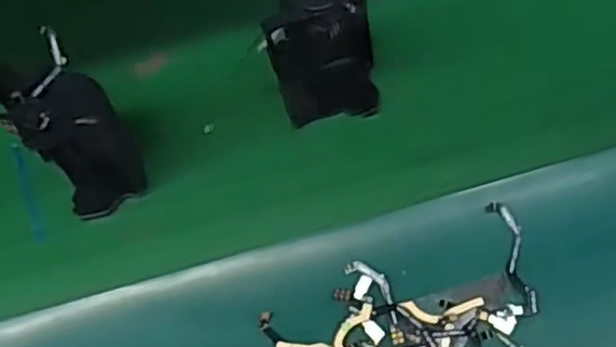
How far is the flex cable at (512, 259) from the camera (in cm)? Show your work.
Edge pixels: (497, 201), (533, 315)
Physical span ≈ 5.3 cm
Span in the image = √((533 − 497)² + (315 − 201)²) = 120 px
Focal length ≈ 730 px
Distance = focal length × physical span ÷ span in the image = 730 × 5.3 ÷ 120 = 32.2 cm
